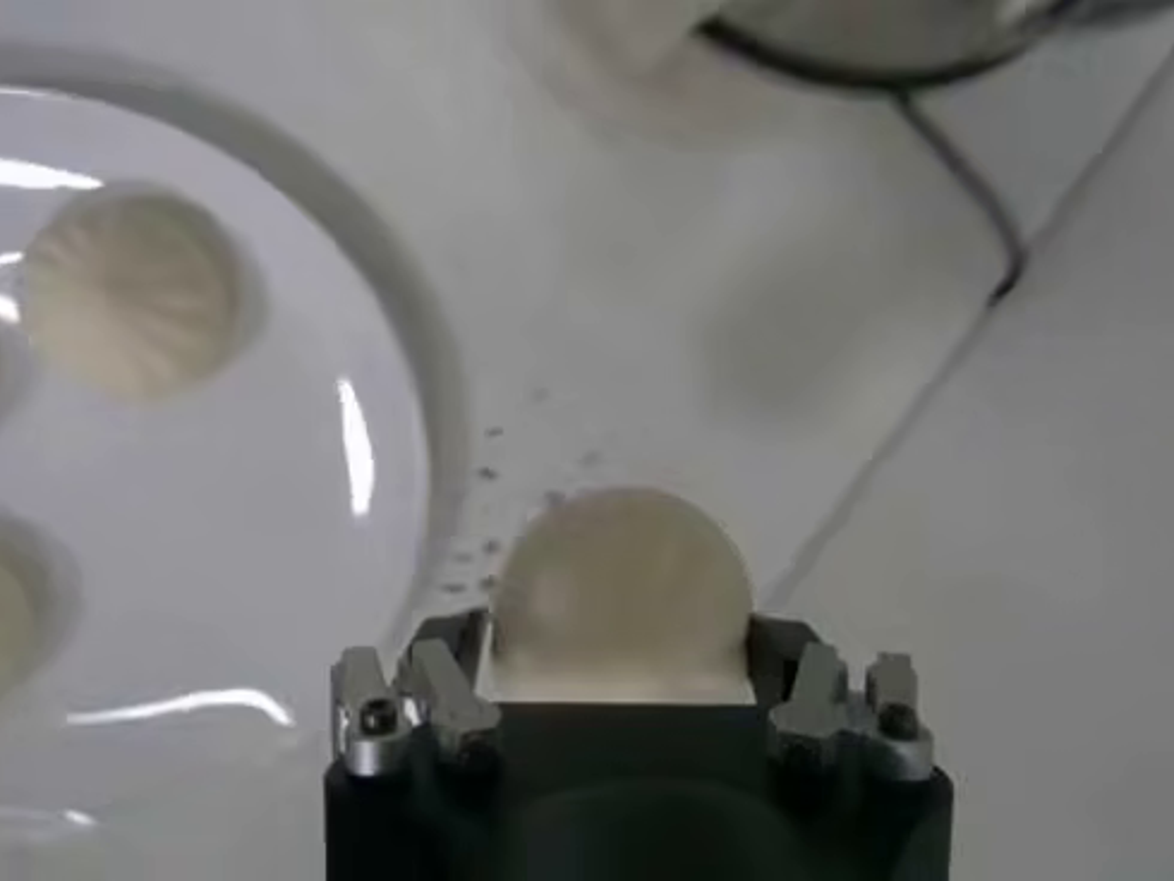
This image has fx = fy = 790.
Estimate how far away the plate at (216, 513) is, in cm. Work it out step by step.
True size ≈ 32.0 cm
Edges: (113, 106), (113, 803)
Size in pixels = 803 - 106 = 697 px
Distance = focal length * true size / size in pixels = 790 * 32.0 / 697 = 36.3 cm
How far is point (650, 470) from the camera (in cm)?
44.3
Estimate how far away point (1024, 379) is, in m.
0.511
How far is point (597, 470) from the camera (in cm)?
43.3
